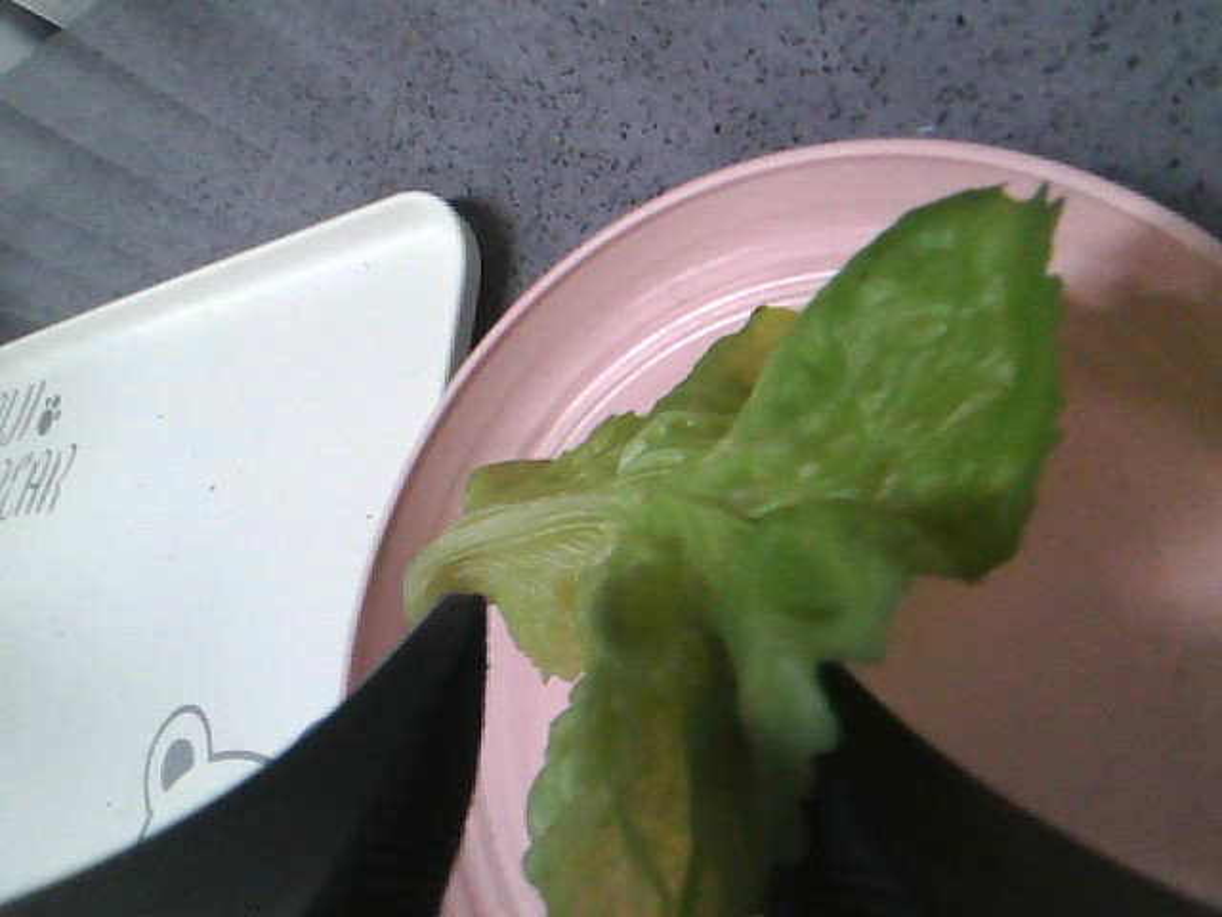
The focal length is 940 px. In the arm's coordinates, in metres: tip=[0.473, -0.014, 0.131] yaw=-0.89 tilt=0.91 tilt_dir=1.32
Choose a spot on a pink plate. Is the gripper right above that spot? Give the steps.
Pink plate: pixel (1062, 677)
Spot straight below the gripper: (610, 665)
Offset right in the image: about 0.038 m
Offset up in the image: about 0.001 m
Image right, in the arm's axes = (cos(yaw), sin(yaw)) = (cos(-0.89), sin(-0.89)) = (0.629, -0.777)
Image up, in the arm's axes = (-sin(yaw), cos(yaw)) = (0.777, 0.629)
Move = offset right * image right + offset up * image up = 0.038 * (0.629, -0.777) + 0.001 * (0.777, 0.629) = (0.025, -0.029) m
Goal = tip + move = (0.473, -0.014) + (0.025, -0.029) = (0.498, -0.043) m
Distance to move = sqrt(0.025^2 + (-0.029)^2) = 0.038 m
Lined up (within 0.02 m)? 0.038 >= 0.02, so no
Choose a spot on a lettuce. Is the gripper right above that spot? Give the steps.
Lettuce: pixel (732, 539)
Spot straight below the gripper: (610, 665)
Offset right in the image: about 0.021 m
Offset up in the image: about 0.013 m
Image right, in the arm's axes = (cos(yaw), sin(yaw)) = (cos(-0.89), sin(-0.89)) = (0.629, -0.777)
Image up, in the arm's axes = (-sin(yaw), cos(yaw)) = (0.777, 0.629)
Move = offset right * image right + offset up * image up = 0.021 * (0.629, -0.777) + 0.013 * (0.777, 0.629) = (0.023, -0.008) m
Goal = tip + move = (0.473, -0.014) + (0.023, -0.008) = (0.496, -0.022) m
Distance to move = sqrt(0.023^2 + (-0.008)^2) = 0.024 m
Lined up (within 0.02 m)? 0.024 >= 0.02, so no
